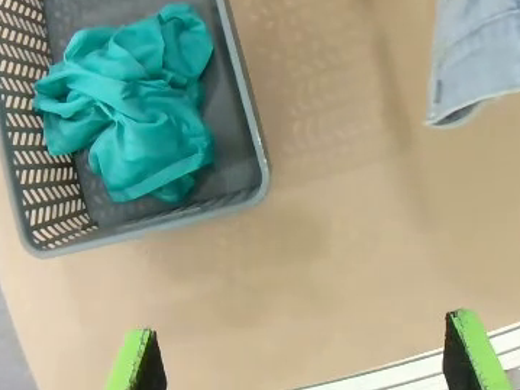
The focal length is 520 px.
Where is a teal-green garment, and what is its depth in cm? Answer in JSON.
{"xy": [123, 94], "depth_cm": 40.0}
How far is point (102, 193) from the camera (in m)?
0.532
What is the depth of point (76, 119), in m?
0.441
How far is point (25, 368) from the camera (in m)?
1.408
